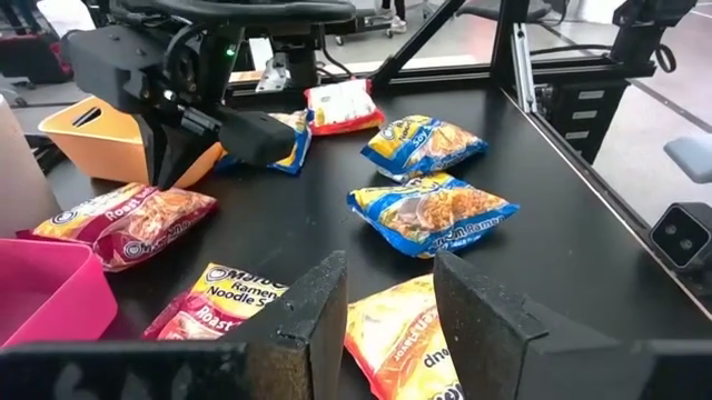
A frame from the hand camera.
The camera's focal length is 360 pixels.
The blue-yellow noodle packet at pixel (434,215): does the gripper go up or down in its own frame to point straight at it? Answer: down
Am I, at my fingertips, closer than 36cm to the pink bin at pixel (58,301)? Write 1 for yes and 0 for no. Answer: 1
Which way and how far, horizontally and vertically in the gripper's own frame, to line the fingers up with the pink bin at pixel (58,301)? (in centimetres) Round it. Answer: left by 23cm, then down by 10cm
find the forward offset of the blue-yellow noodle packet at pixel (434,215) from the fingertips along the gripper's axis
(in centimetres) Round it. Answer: about 22cm
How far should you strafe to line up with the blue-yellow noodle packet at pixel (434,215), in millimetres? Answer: right by 61mm
